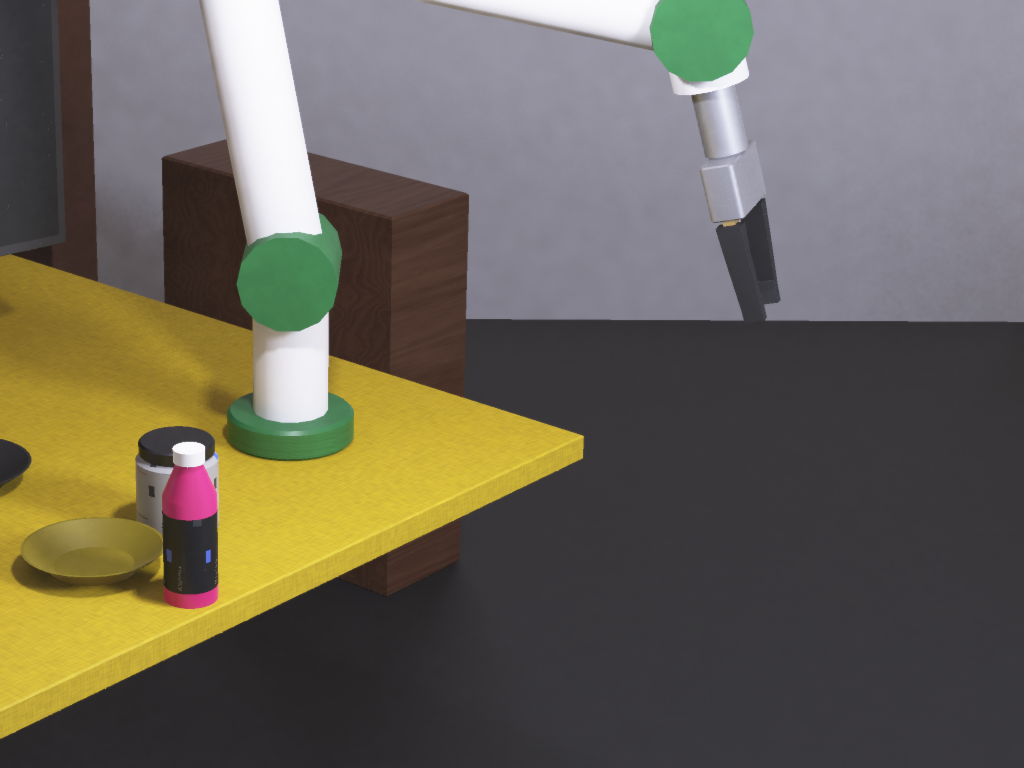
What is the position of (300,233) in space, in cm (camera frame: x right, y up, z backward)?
(-22.4, 15.9, -263.8)

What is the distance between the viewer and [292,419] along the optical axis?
2.713 metres

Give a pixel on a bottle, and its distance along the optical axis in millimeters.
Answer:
[190, 531], 2331 millimeters

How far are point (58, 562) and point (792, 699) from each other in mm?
1726

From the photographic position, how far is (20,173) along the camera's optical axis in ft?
9.323

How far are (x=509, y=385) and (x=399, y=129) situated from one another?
63.2cm

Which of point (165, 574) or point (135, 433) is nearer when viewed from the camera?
point (165, 574)

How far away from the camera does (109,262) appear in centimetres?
539.3

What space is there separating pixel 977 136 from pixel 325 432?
3.049 meters

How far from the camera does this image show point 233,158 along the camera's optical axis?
2.627 metres

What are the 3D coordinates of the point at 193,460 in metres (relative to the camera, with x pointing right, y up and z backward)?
(-0.296, -0.071, -2.318)

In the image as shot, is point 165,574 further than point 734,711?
No

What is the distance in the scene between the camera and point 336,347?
4.093m

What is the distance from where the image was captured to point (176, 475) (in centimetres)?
232.6

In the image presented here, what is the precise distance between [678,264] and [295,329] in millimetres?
2902

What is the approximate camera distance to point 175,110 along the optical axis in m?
5.284

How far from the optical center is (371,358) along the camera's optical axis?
405.0 centimetres

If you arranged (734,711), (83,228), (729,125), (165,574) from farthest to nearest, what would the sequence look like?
(83,228)
(734,711)
(729,125)
(165,574)
